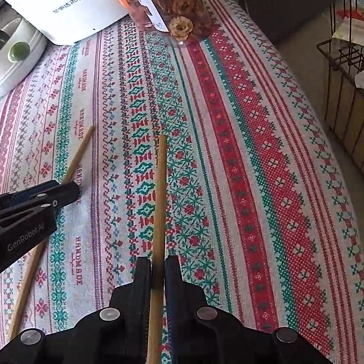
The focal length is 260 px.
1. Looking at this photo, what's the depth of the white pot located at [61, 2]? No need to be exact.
237 mm
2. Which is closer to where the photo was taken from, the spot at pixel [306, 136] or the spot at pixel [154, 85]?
the spot at pixel [306, 136]
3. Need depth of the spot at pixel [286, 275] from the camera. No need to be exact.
133 mm
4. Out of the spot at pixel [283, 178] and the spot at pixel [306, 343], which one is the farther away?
the spot at pixel [283, 178]
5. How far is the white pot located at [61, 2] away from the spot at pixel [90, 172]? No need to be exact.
229 mm
